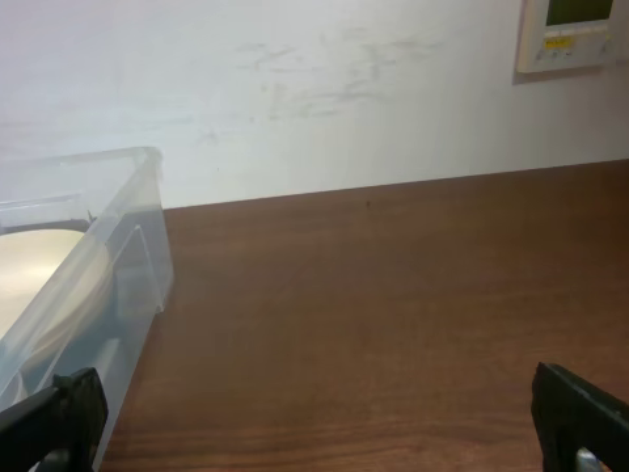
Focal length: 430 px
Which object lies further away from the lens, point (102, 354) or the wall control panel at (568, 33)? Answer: wall control panel at (568, 33)
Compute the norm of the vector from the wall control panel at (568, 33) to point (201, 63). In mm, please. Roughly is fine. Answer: 461
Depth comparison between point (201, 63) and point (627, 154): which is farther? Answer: point (627, 154)
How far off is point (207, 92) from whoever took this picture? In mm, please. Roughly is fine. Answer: 547
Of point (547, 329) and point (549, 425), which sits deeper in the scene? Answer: point (547, 329)
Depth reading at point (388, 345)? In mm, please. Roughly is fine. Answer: 345
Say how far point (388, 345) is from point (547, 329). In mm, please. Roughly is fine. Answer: 129
